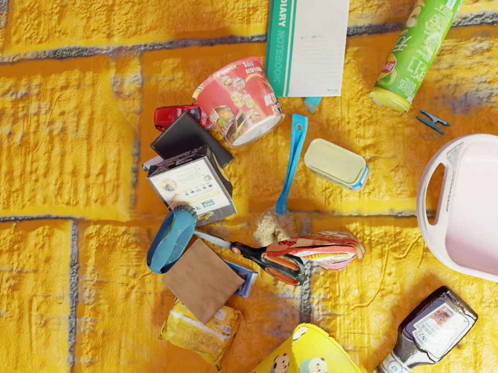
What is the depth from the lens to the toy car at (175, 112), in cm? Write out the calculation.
Edge pixels: (154, 124), (212, 123)
True size across the line of sight: about 10.8 cm
Size in the image = sqrt((212 - 154)^2 + (124 - 123)^2) = 58 px
Focal length: about 480 px
Distance = focal length * true size / size in the image = 480 * 10.8 / 58 = 89.4 cm
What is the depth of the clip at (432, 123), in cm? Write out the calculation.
Edge pixels: (416, 116), (444, 133)
True size across the line of sight: about 5.4 cm
Size in the image = sqrt((444 - 416)^2 + (133 - 116)^2) = 33 px
Distance = focal length * true size / size in the image = 480 * 5.4 / 33 = 78.5 cm
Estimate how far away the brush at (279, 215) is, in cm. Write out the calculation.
Edge pixels: (300, 113), (272, 243)
True size across the line of sight: about 21.6 cm
Size in the image = sqrt((300 - 272)^2 + (243 - 113)^2) = 133 px
Distance = focal length * true size / size in the image = 480 * 21.6 / 133 = 78.0 cm
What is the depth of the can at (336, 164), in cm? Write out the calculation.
Edge pixels: (306, 151), (367, 178)
True size across the line of sight: about 11.0 cm
Size in the image = sqrt((367 - 306)^2 + (178 - 151)^2) = 67 px
Distance = focal length * true size / size in the image = 480 * 11.0 / 67 = 78.8 cm
